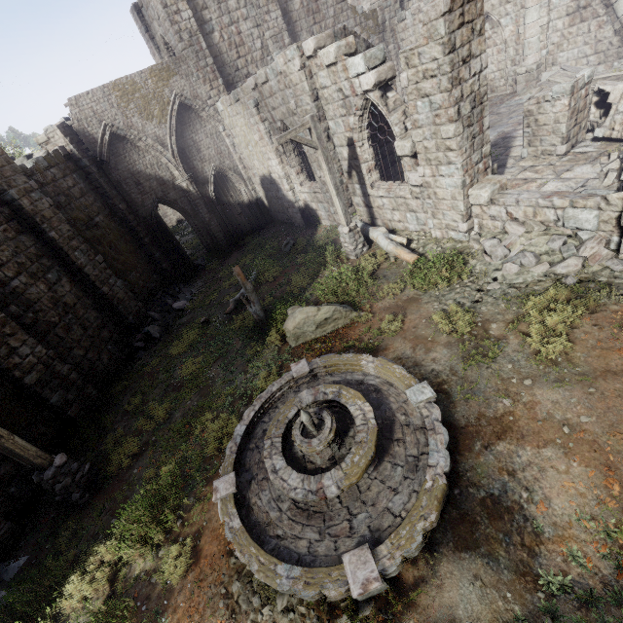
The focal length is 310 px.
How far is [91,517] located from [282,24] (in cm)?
2441

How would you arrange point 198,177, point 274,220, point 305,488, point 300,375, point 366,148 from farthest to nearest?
point 274,220 > point 198,177 > point 366,148 > point 300,375 > point 305,488

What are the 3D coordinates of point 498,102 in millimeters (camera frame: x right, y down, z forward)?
(10809, -12045, 17969)

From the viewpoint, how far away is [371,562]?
12.9ft

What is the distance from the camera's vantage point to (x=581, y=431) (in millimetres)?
4438

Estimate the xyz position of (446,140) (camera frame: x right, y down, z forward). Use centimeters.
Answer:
(342, -433, 789)

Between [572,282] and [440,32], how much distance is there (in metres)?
5.92

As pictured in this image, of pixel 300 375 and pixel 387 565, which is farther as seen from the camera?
pixel 300 375

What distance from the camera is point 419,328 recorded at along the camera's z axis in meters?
7.32

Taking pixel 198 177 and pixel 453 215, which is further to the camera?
pixel 198 177

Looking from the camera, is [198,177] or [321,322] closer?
[321,322]

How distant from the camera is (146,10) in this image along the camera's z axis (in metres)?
17.6

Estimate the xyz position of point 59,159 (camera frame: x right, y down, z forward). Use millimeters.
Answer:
(-11202, -6782, 13867)

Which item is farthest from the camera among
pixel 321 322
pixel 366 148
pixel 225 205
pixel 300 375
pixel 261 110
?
pixel 225 205

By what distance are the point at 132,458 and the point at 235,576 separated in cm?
482

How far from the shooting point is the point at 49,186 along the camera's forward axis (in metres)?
12.9

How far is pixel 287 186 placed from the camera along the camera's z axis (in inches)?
639

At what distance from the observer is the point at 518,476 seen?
4367 millimetres

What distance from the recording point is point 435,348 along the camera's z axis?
6.63 m

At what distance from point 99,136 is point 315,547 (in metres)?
19.0

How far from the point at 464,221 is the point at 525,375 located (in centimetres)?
516

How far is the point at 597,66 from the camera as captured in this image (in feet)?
50.2

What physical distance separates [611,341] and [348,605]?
18.9ft
